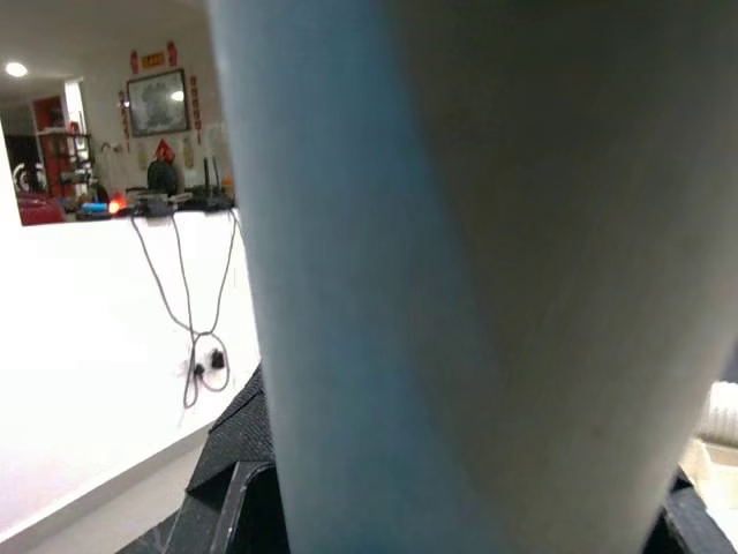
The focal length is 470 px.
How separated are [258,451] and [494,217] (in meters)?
0.049

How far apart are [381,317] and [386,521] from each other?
0.097ft

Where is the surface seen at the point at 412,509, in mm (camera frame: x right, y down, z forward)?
(5, 30, 60)

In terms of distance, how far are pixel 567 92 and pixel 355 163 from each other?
0.81 inches

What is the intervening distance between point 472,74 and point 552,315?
0.083 feet

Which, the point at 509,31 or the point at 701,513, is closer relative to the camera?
the point at 509,31

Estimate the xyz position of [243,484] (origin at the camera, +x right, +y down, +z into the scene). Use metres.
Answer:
(-0.018, 0.029, 0.065)

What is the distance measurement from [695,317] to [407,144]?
0.120ft

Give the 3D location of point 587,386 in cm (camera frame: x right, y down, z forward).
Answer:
(2.4, 1.2, 5.1)

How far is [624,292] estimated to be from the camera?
0.048 m

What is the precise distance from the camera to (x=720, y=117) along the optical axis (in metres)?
0.044

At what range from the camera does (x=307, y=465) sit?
2.44 inches

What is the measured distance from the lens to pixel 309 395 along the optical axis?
5.7cm

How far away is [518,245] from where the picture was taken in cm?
4.6

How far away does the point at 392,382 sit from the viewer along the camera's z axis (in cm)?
5.3

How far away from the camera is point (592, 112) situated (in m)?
0.043

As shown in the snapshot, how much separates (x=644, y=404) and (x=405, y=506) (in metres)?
0.031

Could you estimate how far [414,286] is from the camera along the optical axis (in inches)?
1.92

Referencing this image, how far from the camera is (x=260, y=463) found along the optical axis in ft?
0.223
